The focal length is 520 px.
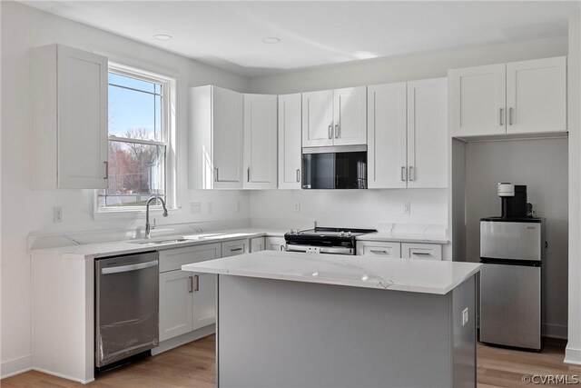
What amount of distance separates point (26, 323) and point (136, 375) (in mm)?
883

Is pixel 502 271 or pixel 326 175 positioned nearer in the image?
pixel 502 271

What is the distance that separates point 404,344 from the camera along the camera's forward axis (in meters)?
2.52

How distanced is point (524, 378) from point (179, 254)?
2702 mm

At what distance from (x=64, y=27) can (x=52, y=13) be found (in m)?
0.14

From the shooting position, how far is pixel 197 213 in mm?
5254

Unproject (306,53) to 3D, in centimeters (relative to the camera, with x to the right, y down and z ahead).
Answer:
(15, -136, 499)

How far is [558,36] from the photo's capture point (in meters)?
4.49

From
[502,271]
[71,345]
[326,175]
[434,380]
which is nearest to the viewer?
[434,380]

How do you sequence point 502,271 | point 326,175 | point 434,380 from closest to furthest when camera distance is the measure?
point 434,380 < point 502,271 < point 326,175

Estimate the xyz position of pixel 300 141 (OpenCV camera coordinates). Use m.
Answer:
(0.11, -0.55, 5.38)

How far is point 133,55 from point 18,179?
1525 millimetres

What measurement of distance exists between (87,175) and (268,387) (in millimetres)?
2042

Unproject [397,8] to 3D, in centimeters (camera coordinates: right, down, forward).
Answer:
(78, -136, 378)

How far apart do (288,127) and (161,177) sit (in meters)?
1.43

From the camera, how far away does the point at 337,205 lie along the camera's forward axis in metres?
5.57

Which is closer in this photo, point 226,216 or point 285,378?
point 285,378

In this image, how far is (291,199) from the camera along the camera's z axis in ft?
19.2

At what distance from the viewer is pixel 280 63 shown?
5.40 metres

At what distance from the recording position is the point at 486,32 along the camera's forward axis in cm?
436

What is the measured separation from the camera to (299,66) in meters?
5.56

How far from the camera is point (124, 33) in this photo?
4.32 m

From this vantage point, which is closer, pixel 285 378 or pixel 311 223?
pixel 285 378
